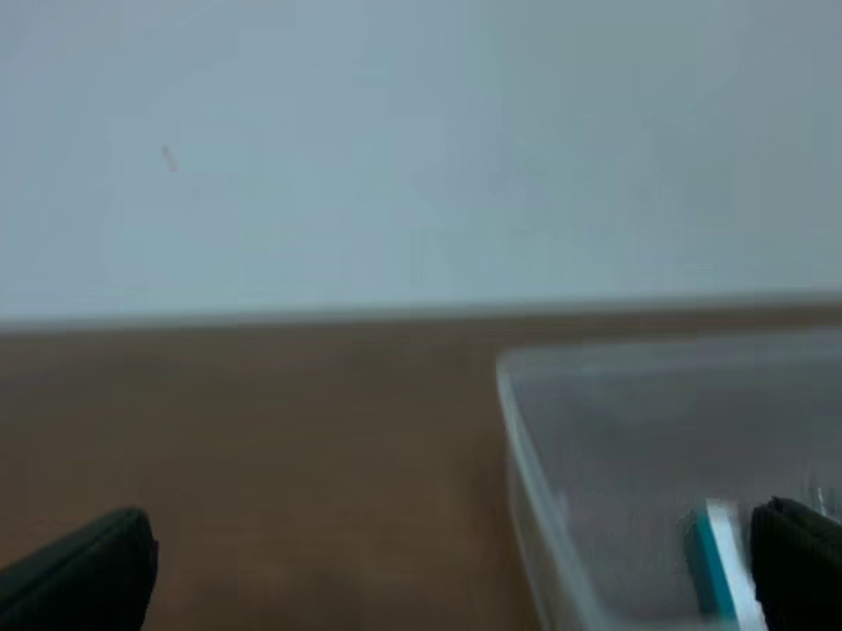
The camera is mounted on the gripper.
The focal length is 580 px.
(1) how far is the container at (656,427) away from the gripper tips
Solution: 302 mm.
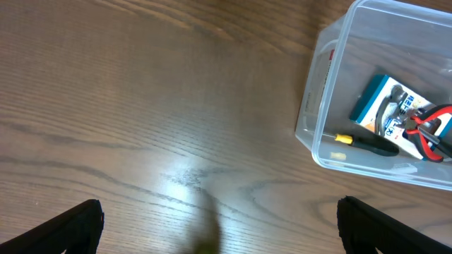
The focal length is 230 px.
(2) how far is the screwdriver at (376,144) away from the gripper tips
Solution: 346 mm.
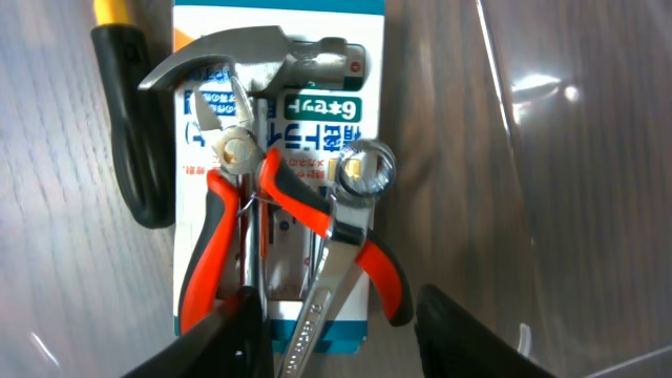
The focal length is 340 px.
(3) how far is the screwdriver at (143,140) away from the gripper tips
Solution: 96 mm.
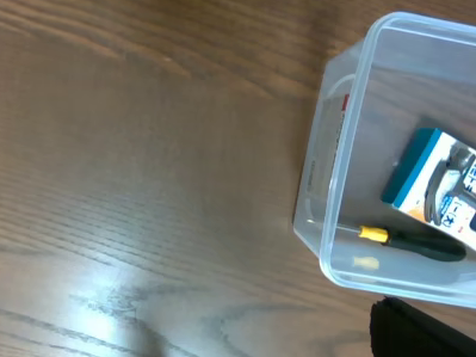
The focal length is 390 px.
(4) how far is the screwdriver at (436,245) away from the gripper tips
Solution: 351 mm.
